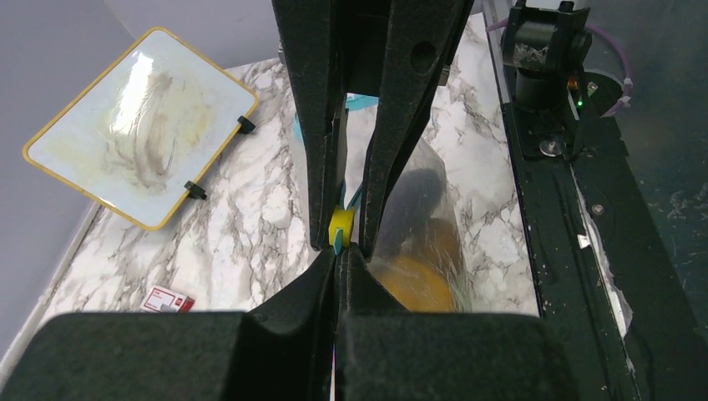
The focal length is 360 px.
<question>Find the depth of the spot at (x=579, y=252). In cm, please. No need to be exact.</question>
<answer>38</answer>
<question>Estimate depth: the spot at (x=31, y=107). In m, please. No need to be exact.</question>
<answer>0.61</answer>
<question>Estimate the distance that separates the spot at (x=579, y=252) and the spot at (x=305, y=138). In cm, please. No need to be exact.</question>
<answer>37</answer>
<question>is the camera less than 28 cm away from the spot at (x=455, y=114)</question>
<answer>No</answer>
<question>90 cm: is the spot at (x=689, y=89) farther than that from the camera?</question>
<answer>No</answer>
